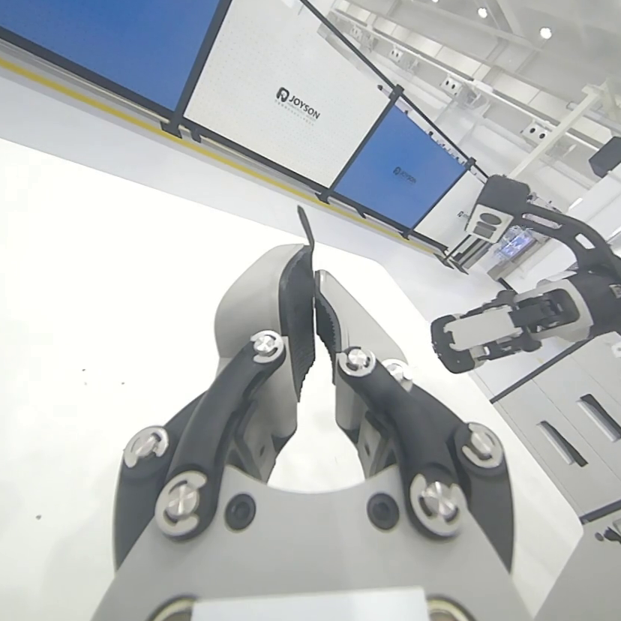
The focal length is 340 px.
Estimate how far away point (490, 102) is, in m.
4.798
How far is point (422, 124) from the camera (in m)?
2.807
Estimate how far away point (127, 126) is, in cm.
172.7
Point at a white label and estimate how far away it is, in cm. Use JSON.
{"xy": [368, 616], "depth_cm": 4.7}
